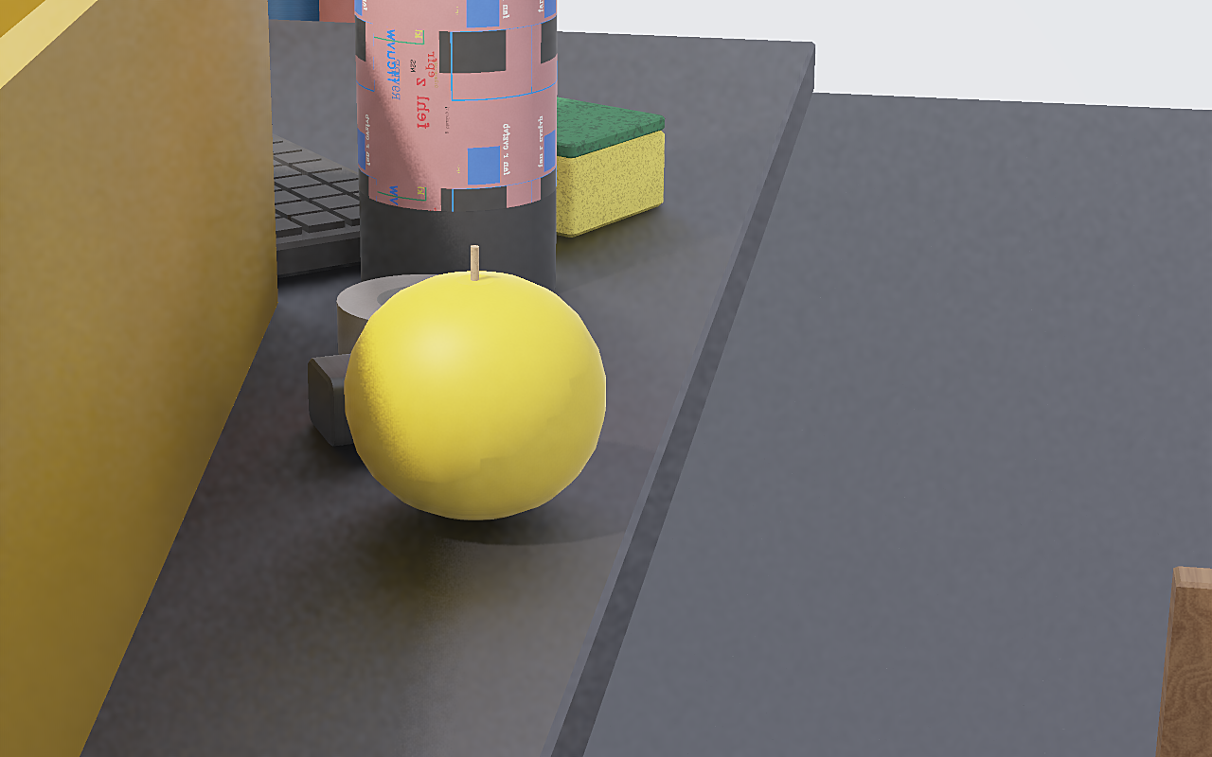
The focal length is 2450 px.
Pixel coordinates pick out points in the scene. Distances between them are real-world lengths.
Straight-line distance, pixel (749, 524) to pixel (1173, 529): 51.4 centimetres.
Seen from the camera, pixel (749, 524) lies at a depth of 296.6 centimetres.
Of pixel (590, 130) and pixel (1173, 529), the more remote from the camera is pixel (1173, 529).
